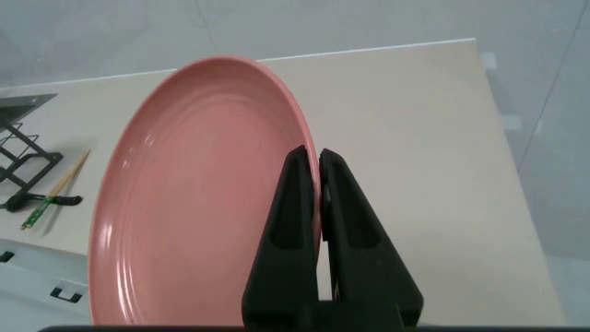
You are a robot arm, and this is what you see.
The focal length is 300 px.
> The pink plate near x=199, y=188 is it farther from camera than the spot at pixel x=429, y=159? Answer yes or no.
No
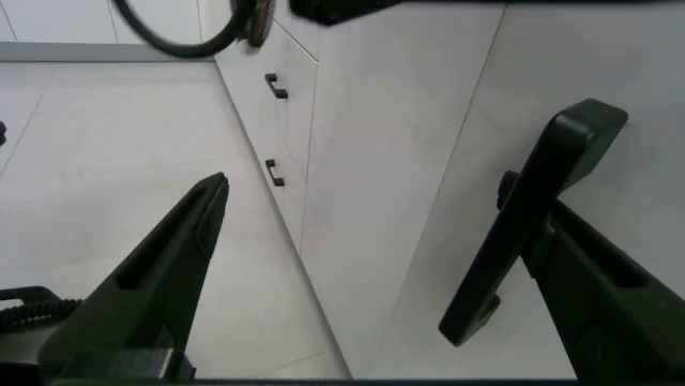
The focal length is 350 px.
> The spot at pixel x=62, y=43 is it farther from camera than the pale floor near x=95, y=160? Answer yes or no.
Yes
